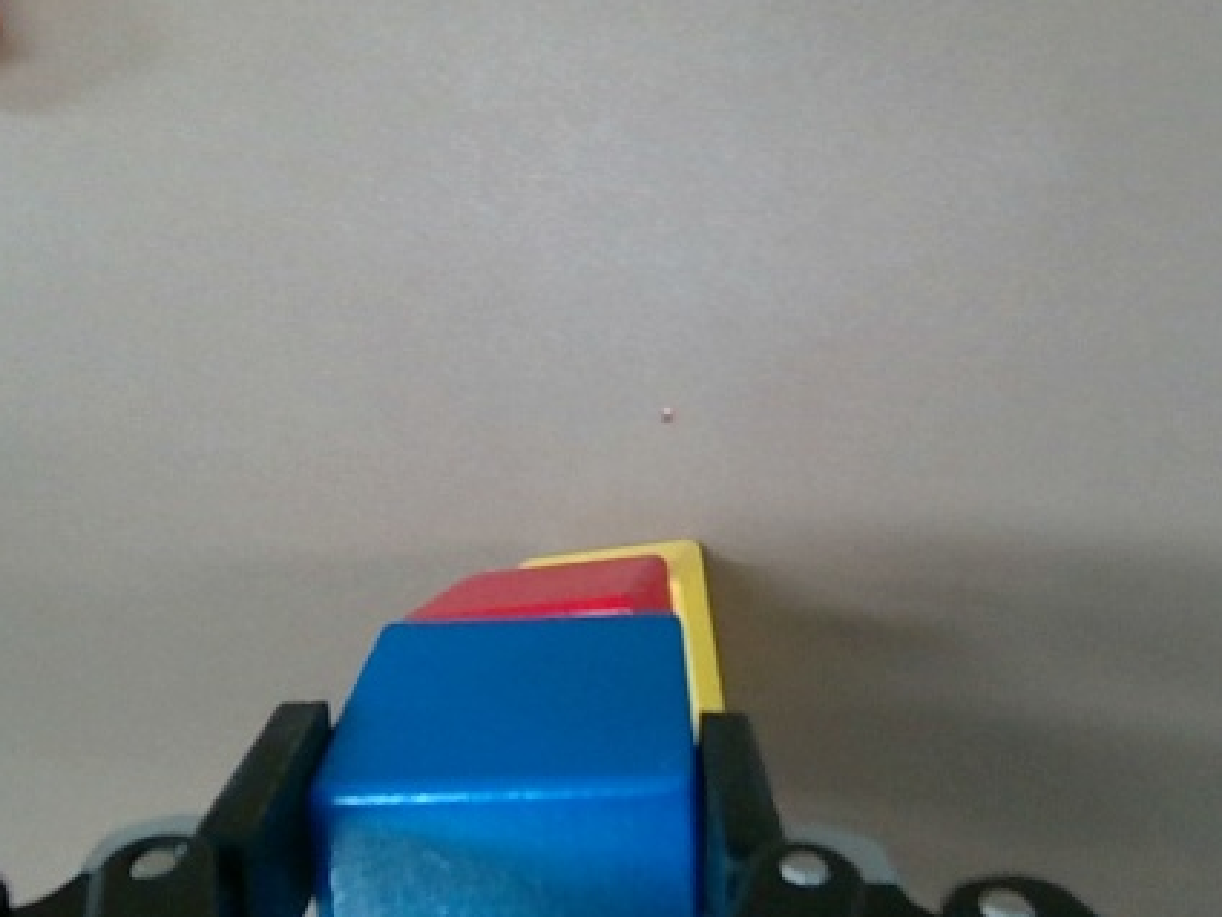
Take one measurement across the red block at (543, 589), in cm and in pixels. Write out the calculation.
Real size: about 5.1 cm
Edges: (440, 594), (667, 584)
Size in the image = sqrt((667 - 440)^2 + (594 - 584)^2) = 227 px
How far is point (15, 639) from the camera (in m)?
0.351
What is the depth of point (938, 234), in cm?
29.3
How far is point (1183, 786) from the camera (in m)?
0.283
